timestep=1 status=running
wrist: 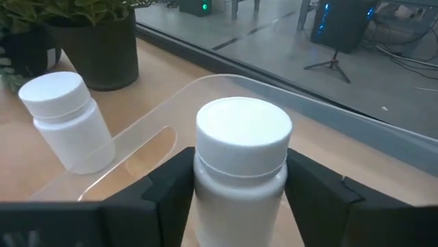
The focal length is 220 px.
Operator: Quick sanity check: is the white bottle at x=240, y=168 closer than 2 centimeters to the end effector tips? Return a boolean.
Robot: False
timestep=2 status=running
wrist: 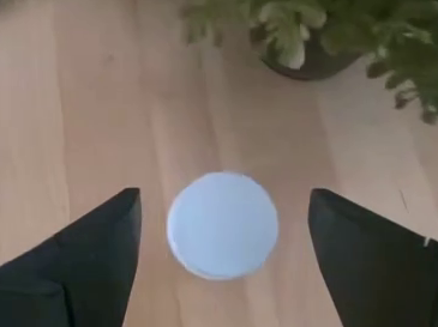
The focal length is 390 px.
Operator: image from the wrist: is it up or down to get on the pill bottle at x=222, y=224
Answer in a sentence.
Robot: In the gripper's camera frame, the direction toward the pill bottle at x=222, y=224 is down.
